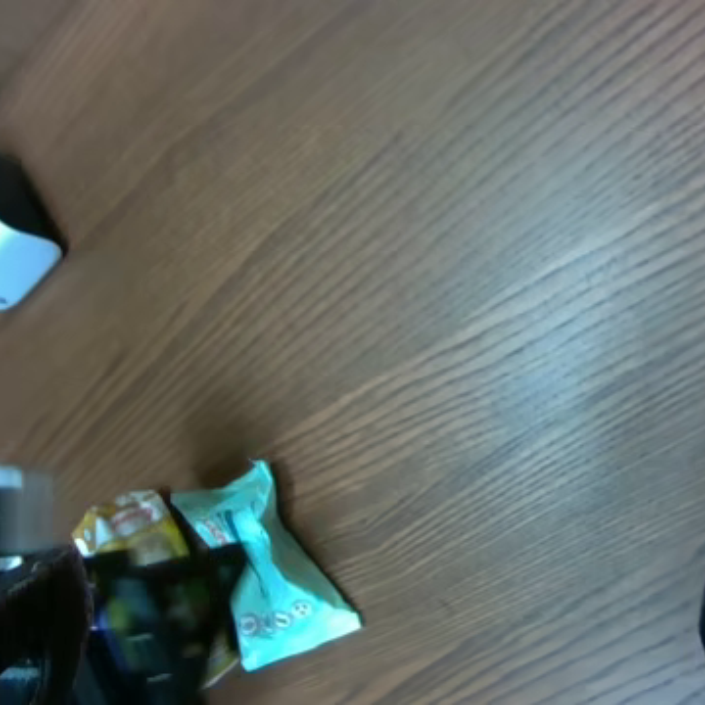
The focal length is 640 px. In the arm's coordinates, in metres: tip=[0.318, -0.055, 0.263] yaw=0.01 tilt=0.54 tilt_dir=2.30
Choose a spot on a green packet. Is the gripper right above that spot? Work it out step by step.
Green packet: at (290, 610)
Where the gripper would land: (577, 398)
Error right in the image ≈ -0.167 m
Error up in the image ≈ -0.136 m
Image right, in the arm's axes = (cos(yaw), sin(yaw)) = (cos(0.01), sin(0.01)) = (1.000, 0.010)
Image up, in the arm's axes = (-sin(yaw), cos(yaw)) = (-0.010, 1.000)
Move = error right × image right + error up × image up = -0.167 × (1.000, 0.010) + (-0.136) × (-0.010, 1.000) = (-0.166, -0.138) m
New position = tip + move = (0.318, -0.055) + (-0.166, -0.138) = (0.152, -0.193) m
Distance to move = √((-0.166)² + (-0.138)²) = 0.216 m
Lined up (within 0.02 m)? 0.216 ≥ 0.02, so no
